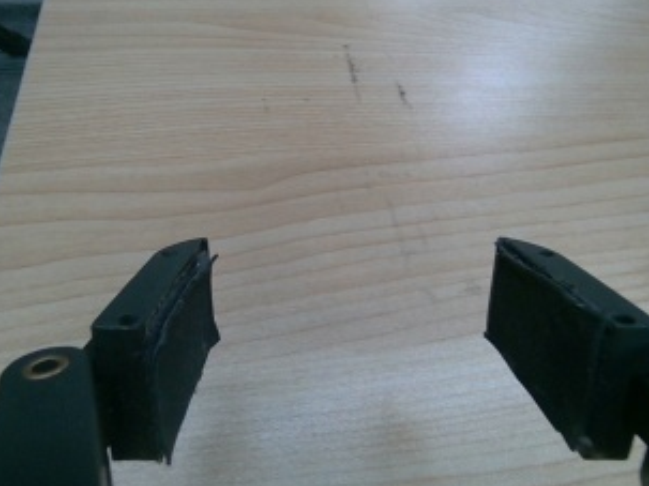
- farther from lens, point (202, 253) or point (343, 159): point (343, 159)
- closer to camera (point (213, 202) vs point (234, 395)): point (234, 395)
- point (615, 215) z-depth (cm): 18.9
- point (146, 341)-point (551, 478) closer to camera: point (146, 341)
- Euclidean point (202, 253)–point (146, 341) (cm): 3.0
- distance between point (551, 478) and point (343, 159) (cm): 13.0
